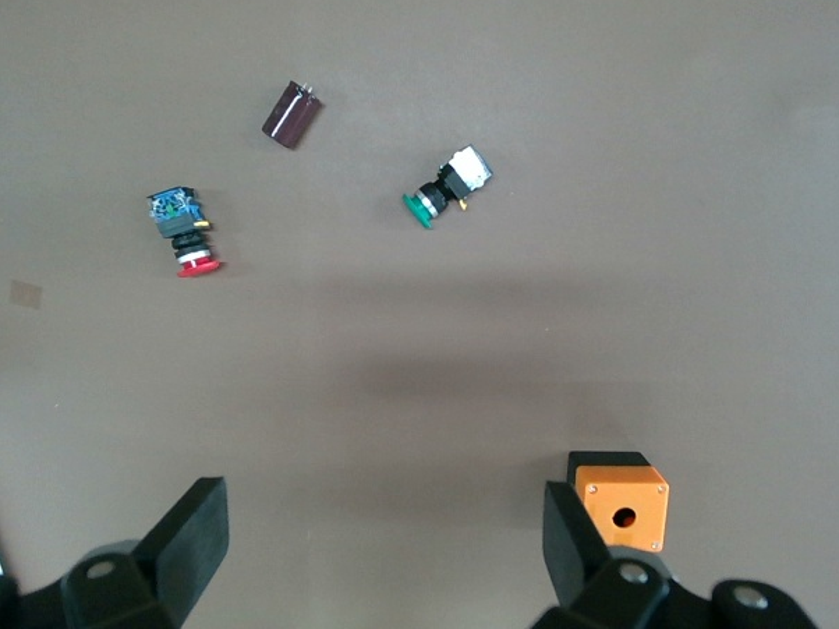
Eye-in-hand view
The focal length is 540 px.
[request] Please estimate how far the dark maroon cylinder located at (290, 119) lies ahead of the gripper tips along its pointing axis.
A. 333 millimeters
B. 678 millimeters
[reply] A.
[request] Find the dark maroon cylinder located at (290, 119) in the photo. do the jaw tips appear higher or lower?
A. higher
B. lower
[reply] B.
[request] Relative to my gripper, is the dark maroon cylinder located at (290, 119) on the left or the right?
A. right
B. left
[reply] B.
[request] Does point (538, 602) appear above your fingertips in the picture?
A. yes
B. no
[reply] B.
